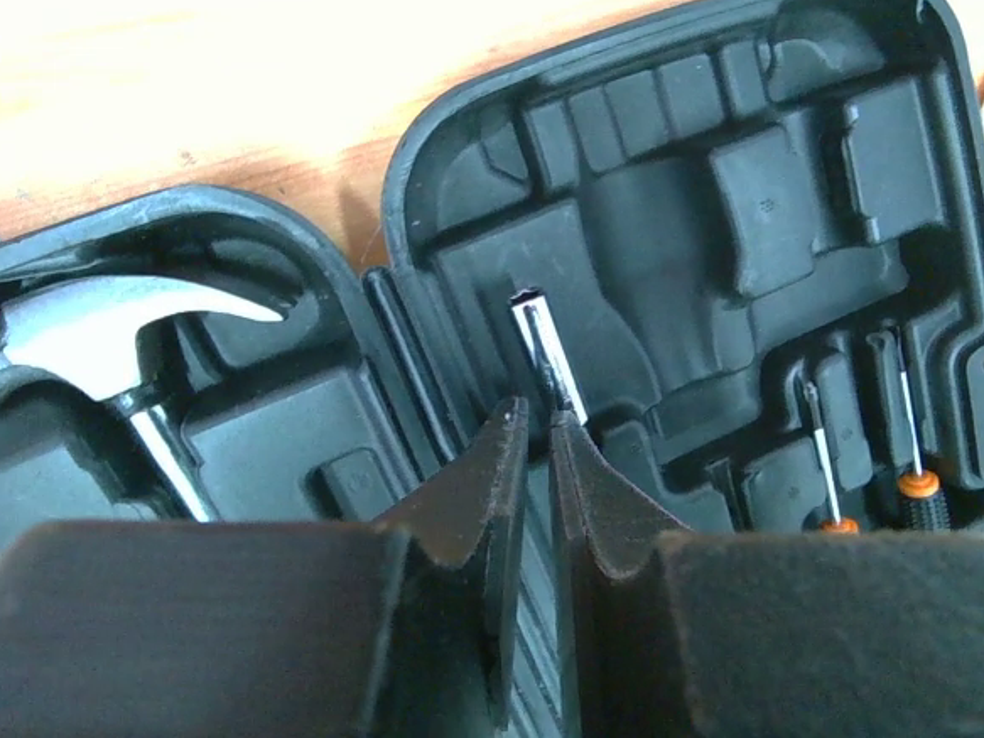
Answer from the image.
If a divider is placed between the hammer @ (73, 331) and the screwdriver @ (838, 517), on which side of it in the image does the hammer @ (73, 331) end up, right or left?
left
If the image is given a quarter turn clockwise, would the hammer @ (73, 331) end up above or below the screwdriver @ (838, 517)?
above
